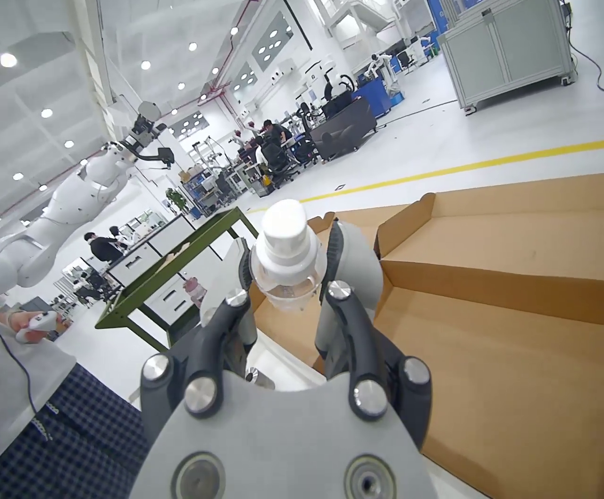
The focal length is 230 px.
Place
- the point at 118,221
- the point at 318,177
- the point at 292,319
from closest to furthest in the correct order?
the point at 292,319, the point at 318,177, the point at 118,221

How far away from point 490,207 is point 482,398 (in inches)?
13.19

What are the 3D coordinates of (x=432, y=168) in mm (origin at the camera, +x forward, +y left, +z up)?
(1739, -1124, 590)

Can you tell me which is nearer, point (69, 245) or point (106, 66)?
point (106, 66)

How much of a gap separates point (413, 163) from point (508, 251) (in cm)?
202.8

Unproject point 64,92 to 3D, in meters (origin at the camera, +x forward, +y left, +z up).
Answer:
(3.814, 4.202, 2.784)

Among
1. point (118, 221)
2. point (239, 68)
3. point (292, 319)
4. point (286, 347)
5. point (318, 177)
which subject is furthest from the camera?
point (239, 68)

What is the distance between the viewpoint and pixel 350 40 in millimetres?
4607

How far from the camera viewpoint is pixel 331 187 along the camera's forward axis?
2.77 metres

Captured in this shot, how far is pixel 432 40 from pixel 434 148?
4.25 metres

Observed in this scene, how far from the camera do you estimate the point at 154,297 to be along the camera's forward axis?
1891 millimetres

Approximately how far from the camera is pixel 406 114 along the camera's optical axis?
319.8 cm

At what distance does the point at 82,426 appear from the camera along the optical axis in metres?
0.54

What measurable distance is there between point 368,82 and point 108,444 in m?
4.76

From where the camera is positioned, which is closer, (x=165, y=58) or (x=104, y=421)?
(x=104, y=421)

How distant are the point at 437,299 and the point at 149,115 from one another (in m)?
0.84

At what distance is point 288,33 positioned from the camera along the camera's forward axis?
5078 millimetres

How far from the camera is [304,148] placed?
14.298 feet

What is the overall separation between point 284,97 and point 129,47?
3337 mm

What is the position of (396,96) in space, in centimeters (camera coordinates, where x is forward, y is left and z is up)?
(385.2, -188.0, 261.1)

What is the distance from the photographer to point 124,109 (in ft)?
14.31

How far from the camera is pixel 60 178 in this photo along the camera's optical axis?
5.60 m

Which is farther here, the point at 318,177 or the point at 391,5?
the point at 391,5
